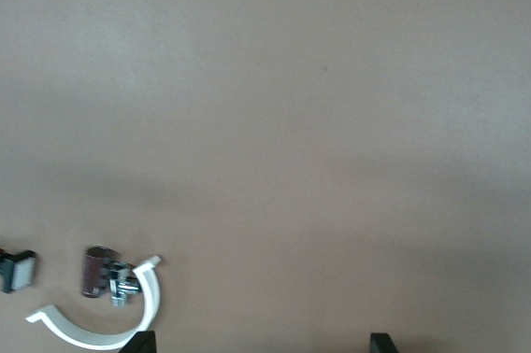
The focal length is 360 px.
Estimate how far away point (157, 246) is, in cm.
46.3
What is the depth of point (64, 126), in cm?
42.1
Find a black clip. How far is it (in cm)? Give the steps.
Position in the image: (10, 268)
Endpoints: (3, 291), (10, 253)
Size in pixels = √((10 - 3)² + (291 - 253)²) = 39 px
Real size ≈ 5.0 cm
Distance from the camera = focal length × real size / size in pixels = 360 × 5.0 / 39 = 46.2 cm
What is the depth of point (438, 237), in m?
0.45
